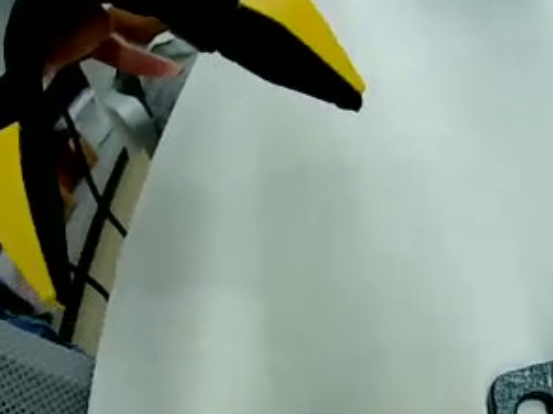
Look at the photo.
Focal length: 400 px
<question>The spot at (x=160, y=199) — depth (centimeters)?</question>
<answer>24.2</answer>
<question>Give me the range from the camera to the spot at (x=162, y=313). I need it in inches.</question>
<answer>7.1</answer>
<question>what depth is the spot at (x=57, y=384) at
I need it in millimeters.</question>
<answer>177</answer>
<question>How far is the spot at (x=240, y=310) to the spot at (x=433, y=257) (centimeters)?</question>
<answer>8.3</answer>
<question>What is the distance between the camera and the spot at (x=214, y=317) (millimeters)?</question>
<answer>168</answer>
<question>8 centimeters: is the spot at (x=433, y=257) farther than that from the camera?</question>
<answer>Yep.</answer>
